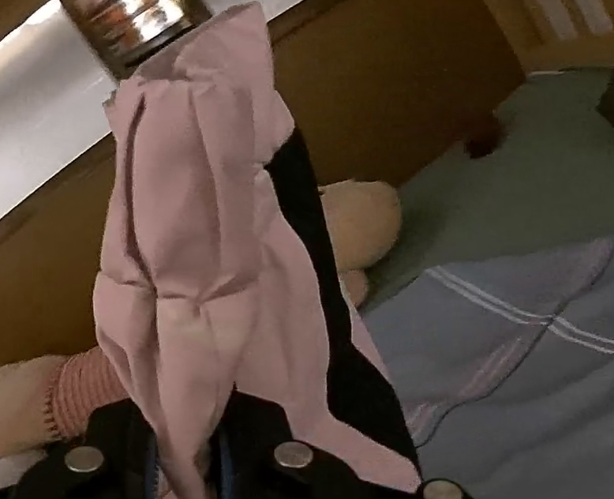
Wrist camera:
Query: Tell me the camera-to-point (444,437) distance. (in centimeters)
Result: 47.5 centimetres
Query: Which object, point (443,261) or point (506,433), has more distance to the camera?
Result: point (443,261)
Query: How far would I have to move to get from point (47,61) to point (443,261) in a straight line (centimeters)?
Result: 105.0 centimetres
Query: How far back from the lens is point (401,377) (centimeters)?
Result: 60.0 centimetres
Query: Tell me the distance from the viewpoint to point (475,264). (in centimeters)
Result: 69.9 centimetres
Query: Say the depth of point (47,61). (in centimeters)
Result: 105.9 centimetres
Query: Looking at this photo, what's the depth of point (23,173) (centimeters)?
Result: 110.0 centimetres
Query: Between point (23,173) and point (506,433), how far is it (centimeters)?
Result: 121.0 centimetres
